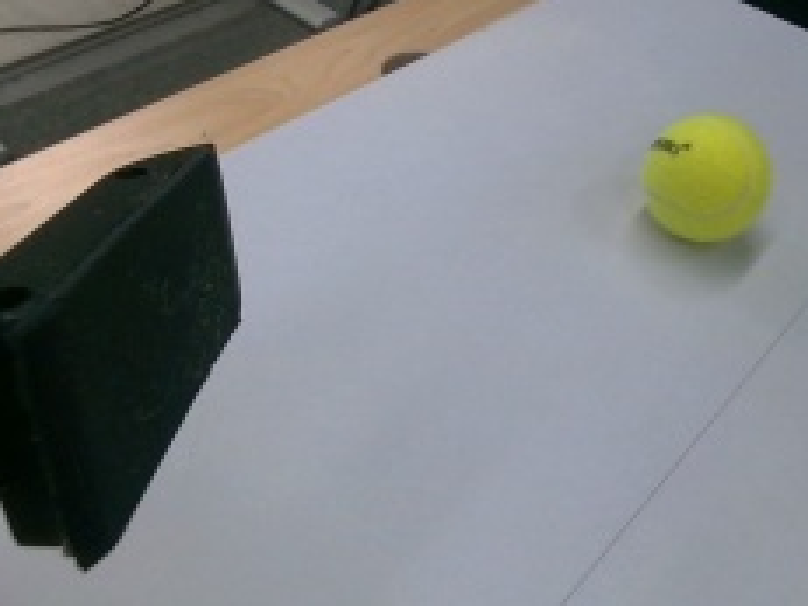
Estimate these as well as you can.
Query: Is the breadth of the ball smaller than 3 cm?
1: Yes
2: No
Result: 2
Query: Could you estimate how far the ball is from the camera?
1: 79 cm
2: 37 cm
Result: 2
